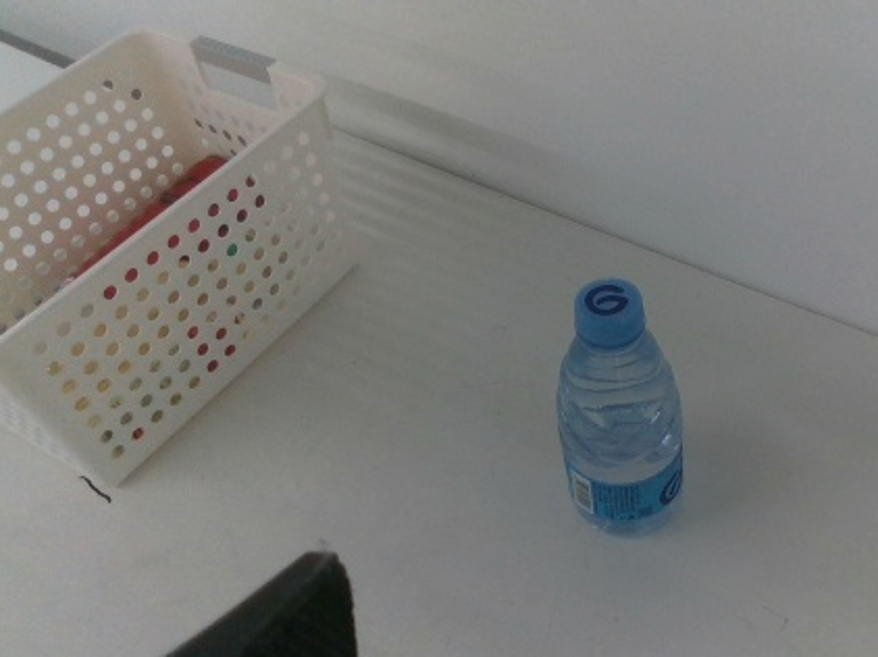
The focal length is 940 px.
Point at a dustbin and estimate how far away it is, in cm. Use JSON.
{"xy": [132, 250], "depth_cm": 49.2}
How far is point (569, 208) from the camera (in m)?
0.697
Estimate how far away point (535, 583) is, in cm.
50.6
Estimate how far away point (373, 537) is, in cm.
53.1
